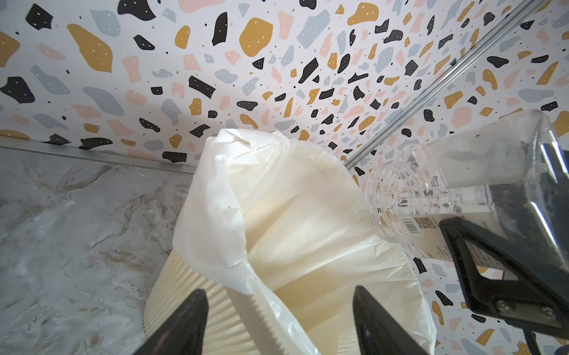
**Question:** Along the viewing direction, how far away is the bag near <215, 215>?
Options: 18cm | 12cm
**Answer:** 12cm

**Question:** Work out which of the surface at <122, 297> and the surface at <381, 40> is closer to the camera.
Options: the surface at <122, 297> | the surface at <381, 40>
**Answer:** the surface at <122, 297>

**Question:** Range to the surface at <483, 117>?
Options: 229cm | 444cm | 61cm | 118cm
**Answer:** 61cm

